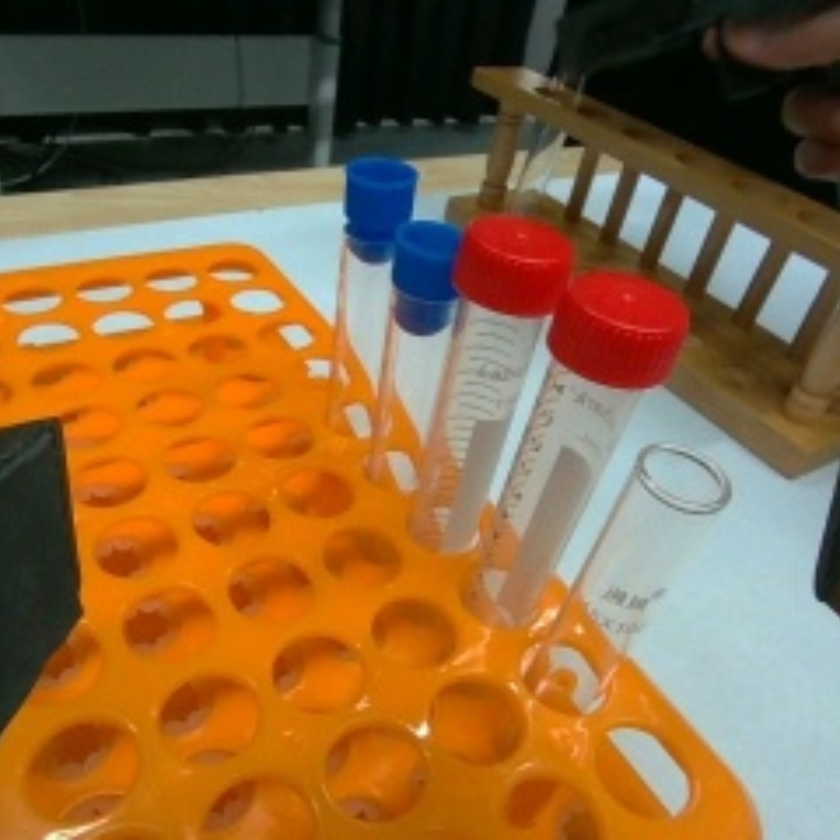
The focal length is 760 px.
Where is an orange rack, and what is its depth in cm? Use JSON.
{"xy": [285, 698], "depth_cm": 14.8}
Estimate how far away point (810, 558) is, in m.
0.262
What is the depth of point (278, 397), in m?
0.217
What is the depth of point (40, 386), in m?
0.210
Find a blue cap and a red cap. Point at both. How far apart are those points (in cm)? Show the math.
Blue cap: pixel (376, 176), depth: about 16.7 cm
Red cap: pixel (617, 330), depth: about 11.6 cm
Offset across the image: about 5.4 cm
Depth offset = 16.7 - 11.6 = 5.1 cm
Total distance = sqrt(offset across the image^2 + depth offset^2) = sqrt(5.4^2 + 5.1^2) = 7.4 cm
